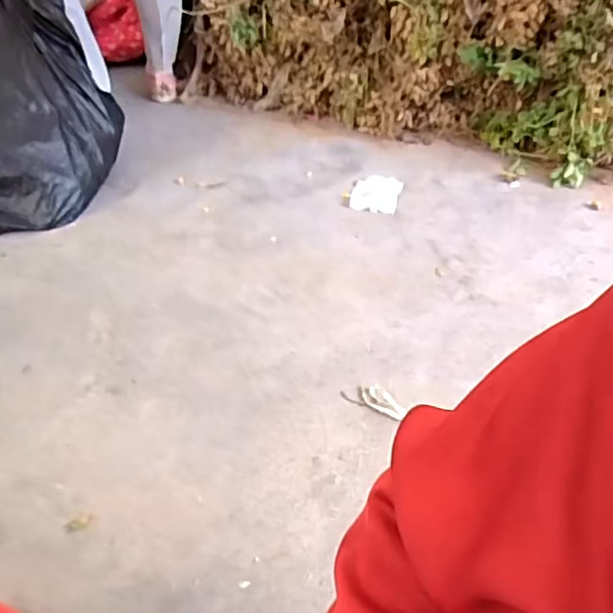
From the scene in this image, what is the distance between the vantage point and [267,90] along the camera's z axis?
188.5 centimetres

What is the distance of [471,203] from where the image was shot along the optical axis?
143.5 cm

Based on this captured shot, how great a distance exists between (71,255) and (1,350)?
0.273 m

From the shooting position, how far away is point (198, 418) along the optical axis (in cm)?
95.8

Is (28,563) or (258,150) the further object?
(258,150)

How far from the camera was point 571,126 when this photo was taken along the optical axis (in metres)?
1.475

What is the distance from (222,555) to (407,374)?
1.267 ft

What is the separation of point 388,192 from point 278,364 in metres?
0.624

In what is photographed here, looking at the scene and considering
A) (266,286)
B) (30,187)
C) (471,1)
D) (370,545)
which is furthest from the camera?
(471,1)

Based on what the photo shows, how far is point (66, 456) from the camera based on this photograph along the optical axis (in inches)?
36.05

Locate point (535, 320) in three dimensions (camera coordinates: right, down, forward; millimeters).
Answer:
(426, 27, 1022)

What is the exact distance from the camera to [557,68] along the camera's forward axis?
149.0 cm

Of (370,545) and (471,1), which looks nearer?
(370,545)

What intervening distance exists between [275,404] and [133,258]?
19.51 inches

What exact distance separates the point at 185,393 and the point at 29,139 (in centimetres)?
70.3

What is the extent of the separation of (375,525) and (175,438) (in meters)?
0.720

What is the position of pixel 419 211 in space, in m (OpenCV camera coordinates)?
(0.284, -0.225, 1.396)

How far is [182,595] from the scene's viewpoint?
74.1 centimetres

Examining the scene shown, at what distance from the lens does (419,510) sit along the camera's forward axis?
237 millimetres

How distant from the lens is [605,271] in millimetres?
1151

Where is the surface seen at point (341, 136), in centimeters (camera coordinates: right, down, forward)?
(11.8, -48.5, 170.9)

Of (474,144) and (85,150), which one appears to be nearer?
(85,150)

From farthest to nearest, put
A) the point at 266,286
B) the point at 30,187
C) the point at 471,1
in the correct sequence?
the point at 471,1 → the point at 30,187 → the point at 266,286
